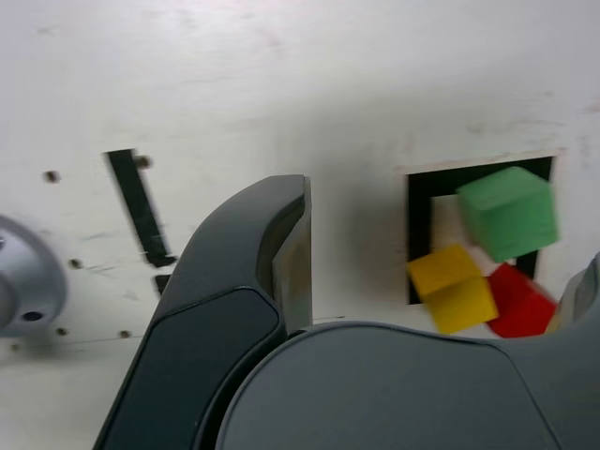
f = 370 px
[request] Report the depth value at the red cube at (x=517, y=302). Report lengths in cm.
[reply] 23.8 cm
[request] Please work out how wide the yellow cube at (x=452, y=290) is. Report lengths in cm.
[reply] 3.9 cm
[request] What's the range from the camera to the green cube at (x=508, y=211)? Report lengths in cm.
[reply] 20.9 cm
